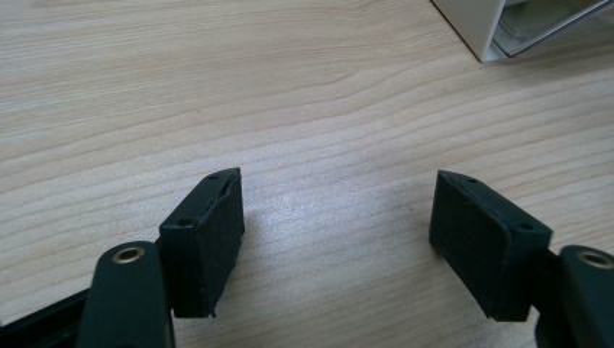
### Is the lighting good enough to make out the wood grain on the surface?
Yes, the light is bright enough that the grain shows clearly.

### Range to the spot at pixel 115,123 in millimeters? Number only.
130

### If I drew a straight line from the spot at pixel 345,228 to the spot at pixel 158,173, how long would it be in millimeters? Number only.
73

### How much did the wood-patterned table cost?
I can't tell its price from a photo.

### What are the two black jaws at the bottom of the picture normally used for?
They are normally used for gripping and holding objects.

### How far is it from the table near 304,109 over to the spot at pixel 132,138 in millimeters? Number only.
71

